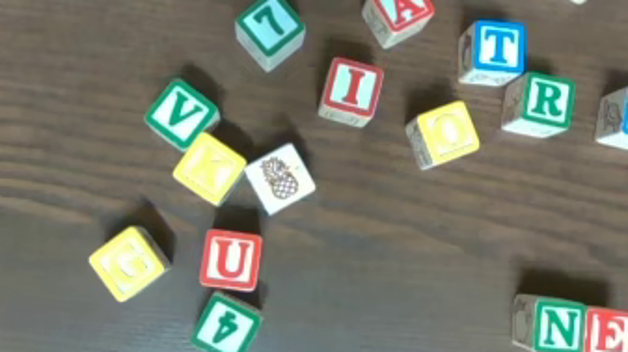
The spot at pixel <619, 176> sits 38.5 cm from the camera.
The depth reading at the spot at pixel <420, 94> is 37.8 cm.
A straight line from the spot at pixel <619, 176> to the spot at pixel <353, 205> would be 17.2 cm long.
